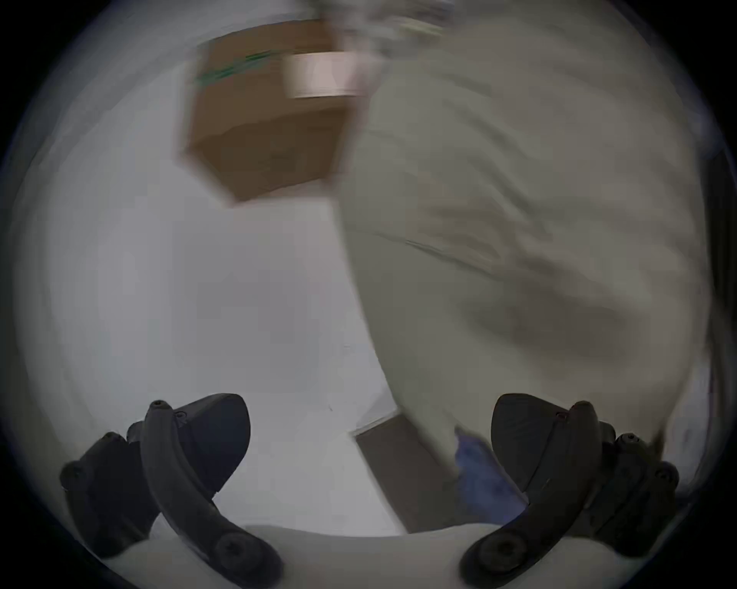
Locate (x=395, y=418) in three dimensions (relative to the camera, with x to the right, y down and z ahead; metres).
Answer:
(0.170, 0.792, 1.241)

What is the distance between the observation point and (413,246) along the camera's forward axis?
0.412 meters

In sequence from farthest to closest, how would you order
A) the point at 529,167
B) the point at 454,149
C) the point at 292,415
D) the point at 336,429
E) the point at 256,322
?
the point at 336,429 > the point at 292,415 > the point at 256,322 > the point at 454,149 > the point at 529,167

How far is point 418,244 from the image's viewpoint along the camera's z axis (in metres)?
0.395

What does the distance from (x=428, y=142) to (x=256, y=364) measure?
1.206 meters

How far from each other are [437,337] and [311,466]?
1521 mm

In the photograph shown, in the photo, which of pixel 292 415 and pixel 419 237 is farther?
pixel 292 415

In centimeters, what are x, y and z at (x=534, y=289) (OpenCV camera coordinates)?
(18.7, -0.6, 19.9)

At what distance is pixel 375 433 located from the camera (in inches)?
46.58

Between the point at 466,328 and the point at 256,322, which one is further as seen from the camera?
the point at 256,322

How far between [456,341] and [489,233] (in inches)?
9.69

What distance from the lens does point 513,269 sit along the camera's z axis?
0.221m

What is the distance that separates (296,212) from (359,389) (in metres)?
1.085

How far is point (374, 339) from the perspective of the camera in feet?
4.089

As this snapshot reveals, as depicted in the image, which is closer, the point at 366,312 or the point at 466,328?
the point at 466,328

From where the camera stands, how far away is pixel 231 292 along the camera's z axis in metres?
0.953

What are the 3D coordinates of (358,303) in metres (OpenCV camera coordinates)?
(-0.053, 0.050, 1.187)

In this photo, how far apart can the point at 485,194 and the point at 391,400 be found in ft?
4.686

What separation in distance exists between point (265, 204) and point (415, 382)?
3.561ft

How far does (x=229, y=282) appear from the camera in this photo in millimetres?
945

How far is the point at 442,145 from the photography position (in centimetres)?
23.3

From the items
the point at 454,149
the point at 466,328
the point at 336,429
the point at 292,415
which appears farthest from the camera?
the point at 336,429

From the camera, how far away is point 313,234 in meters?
1.042
